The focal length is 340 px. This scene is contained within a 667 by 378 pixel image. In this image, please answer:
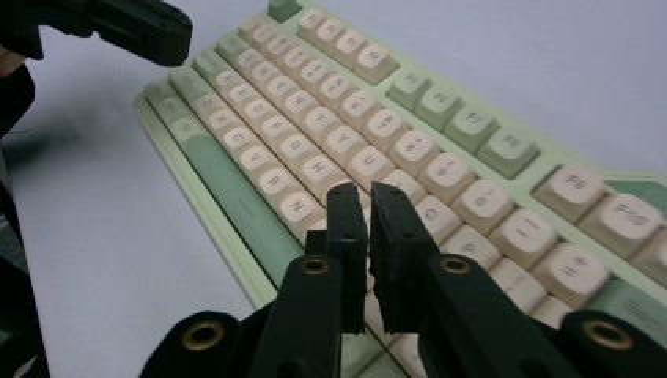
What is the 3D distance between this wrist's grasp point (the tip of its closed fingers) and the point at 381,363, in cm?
5.3

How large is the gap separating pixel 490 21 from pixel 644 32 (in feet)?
0.297

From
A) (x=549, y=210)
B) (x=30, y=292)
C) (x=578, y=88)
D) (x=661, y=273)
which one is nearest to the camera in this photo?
(x=661, y=273)

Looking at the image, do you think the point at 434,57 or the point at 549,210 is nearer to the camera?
the point at 549,210

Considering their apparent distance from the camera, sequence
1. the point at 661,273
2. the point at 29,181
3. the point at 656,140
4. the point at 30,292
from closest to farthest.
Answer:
the point at 661,273, the point at 656,140, the point at 29,181, the point at 30,292

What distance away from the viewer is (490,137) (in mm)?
148

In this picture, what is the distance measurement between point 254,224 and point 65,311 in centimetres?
11.6

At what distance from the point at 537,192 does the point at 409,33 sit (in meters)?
0.166

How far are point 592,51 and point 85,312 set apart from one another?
0.327 m

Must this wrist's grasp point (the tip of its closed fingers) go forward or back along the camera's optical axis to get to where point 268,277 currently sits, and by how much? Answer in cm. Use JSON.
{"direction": "forward", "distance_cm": 3.0}

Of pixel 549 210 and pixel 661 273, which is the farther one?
pixel 549 210

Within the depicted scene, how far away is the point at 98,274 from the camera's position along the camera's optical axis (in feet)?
0.603

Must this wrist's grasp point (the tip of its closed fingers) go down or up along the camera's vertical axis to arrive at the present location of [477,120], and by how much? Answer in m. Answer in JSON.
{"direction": "up", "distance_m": 0.036}

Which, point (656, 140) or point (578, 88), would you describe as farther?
point (578, 88)

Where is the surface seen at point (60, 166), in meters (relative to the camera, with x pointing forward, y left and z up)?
(0.236, 0.189, 0.016)

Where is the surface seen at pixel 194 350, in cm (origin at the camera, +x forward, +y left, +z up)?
(4.8, 2.0, -2.3)

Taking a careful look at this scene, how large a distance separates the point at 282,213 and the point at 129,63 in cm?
24.0

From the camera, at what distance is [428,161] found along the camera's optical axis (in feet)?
0.492

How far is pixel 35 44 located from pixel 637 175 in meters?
0.277

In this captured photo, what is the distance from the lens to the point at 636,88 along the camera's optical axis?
191 mm

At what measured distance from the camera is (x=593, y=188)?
12.4 cm

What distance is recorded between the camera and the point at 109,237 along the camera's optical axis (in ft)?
0.645

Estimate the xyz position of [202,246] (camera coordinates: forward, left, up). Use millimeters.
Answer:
(183, 70, -31)

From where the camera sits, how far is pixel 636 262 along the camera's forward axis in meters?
0.116

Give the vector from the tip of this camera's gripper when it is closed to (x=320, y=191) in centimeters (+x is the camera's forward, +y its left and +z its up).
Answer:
(4.3, 1.5, 0.5)

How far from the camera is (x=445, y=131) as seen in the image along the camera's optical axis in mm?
159

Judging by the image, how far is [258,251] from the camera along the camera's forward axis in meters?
0.146
